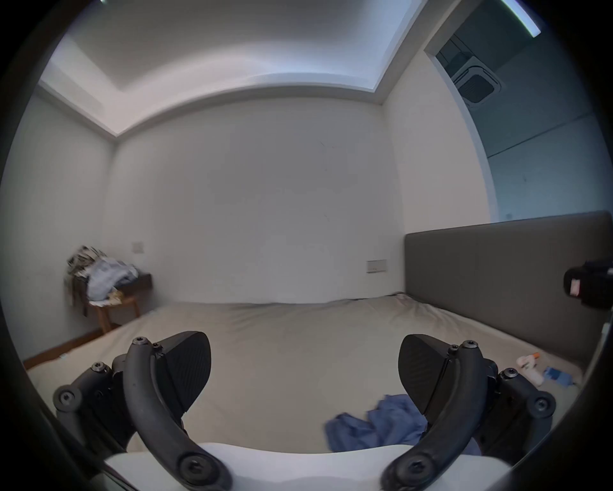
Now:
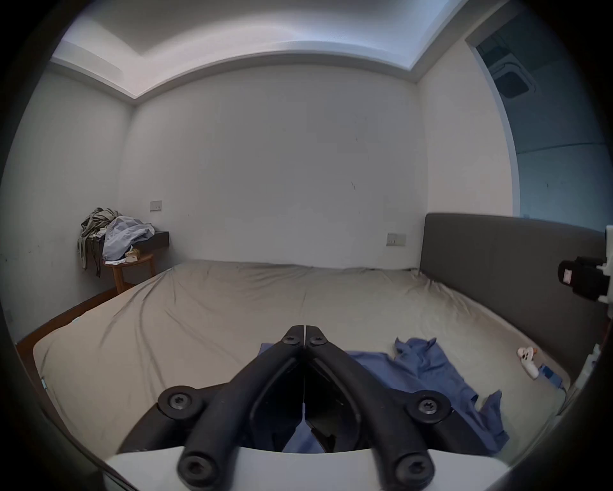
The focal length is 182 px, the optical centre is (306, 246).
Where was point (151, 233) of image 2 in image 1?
[134, 275]
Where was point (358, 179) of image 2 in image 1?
[331, 210]
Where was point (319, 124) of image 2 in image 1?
[289, 159]
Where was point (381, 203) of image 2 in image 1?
[357, 232]
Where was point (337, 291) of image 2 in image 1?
[317, 328]
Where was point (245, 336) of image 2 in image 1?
[219, 380]
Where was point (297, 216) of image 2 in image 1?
[274, 254]
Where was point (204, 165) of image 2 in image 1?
[181, 207]
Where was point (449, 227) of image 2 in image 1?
[428, 246]
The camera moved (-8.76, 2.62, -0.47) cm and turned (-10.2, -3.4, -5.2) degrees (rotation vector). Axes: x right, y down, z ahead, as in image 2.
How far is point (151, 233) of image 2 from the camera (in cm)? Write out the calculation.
Match in image 1: (134, 275)
Lens distortion: too large to triangulate
Estimated depth: about 108.6 cm
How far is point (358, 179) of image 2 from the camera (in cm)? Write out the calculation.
Match in image 1: (331, 210)
Lens distortion: small
With the camera's turn undone = (331, 210) rotated by (10.2, 3.4, 5.2) degrees = (349, 177)
Parallax in x = 349 - 358 = -9 px, too small to triangulate
Estimated depth: about 127.7 cm
